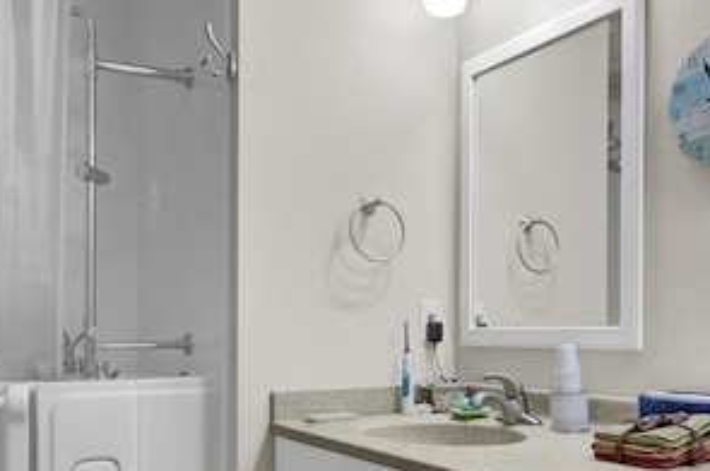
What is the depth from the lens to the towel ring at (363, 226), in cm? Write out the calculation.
Edge pixels: (376, 196), (377, 265)
Actual size across the view: about 18.1 cm
Apparent size = sqrt((377 - 376)^2 + (265 - 196)^2) = 69 px
Focal length: about 790 px
Distance from the camera = focal length * actual size / apparent size = 790 * 18.1 / 69 = 207.2 cm
